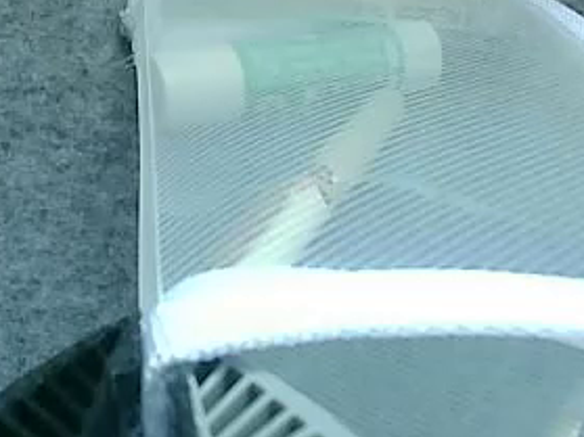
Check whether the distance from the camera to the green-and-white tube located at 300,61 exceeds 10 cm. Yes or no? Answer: yes
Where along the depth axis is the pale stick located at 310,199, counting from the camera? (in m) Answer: 0.300 m
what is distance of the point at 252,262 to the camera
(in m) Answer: 0.290 m
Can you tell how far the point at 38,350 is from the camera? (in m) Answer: 0.289 m
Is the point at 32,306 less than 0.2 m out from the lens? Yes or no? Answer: no
